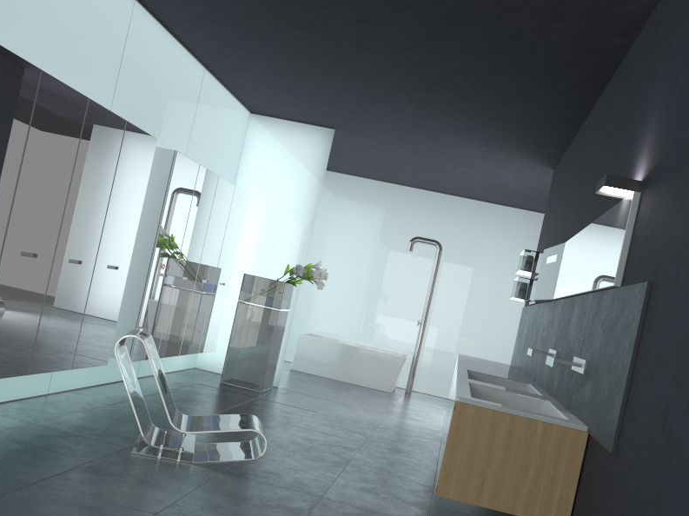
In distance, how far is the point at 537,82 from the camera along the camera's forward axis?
280 inches

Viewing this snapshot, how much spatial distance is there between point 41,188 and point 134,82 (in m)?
2.28

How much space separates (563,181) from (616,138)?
336cm

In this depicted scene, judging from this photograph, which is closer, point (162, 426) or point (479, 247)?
point (162, 426)

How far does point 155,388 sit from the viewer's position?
8721 mm

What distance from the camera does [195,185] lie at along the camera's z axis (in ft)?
28.4

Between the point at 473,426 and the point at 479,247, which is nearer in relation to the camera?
the point at 473,426

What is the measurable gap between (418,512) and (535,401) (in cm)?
129

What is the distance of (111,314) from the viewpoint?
725cm

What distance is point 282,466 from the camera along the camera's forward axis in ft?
20.8

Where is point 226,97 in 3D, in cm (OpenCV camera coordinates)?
(-154, -208, 1019)

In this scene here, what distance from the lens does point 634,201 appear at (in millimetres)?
4203

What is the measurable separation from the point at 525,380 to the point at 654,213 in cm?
349

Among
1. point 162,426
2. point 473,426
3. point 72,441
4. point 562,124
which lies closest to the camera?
point 473,426

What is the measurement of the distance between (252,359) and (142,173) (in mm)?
3637

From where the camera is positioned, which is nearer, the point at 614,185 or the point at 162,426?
the point at 614,185

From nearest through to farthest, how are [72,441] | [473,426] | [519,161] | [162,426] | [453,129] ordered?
[473,426], [72,441], [162,426], [453,129], [519,161]

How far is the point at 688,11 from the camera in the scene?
404 centimetres

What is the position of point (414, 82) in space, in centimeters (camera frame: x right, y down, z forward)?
(72, -180, 799)

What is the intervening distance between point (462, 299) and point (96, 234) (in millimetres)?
8915

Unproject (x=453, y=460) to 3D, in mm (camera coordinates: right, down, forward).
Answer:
(603, 1117, 4183)

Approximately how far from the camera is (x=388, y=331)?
14557 millimetres

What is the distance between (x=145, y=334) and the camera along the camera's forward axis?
19.9 feet
